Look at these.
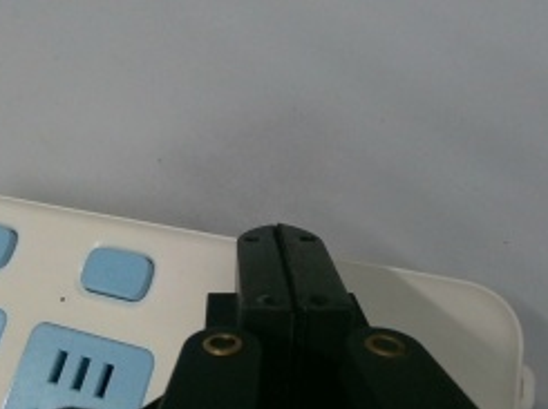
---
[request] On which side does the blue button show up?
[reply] Left
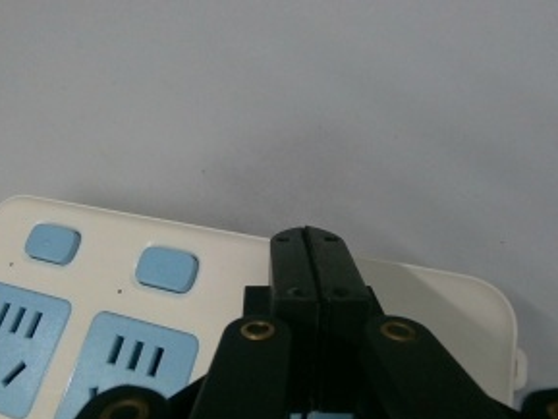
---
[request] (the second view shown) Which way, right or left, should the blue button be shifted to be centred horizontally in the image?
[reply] Right
